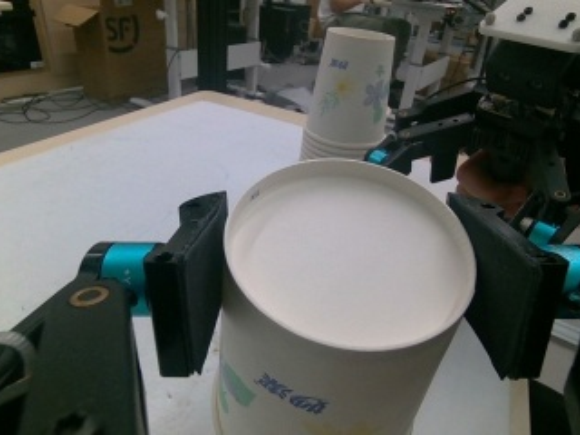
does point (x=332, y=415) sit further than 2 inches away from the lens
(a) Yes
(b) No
(a) Yes
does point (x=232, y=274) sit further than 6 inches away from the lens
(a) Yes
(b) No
(b) No
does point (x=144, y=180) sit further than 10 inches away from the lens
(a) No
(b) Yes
(b) Yes
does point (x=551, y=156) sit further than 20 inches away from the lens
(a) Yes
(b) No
(b) No
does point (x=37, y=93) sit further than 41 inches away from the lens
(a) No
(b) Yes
(b) Yes
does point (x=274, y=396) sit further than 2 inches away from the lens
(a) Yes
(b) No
(a) Yes
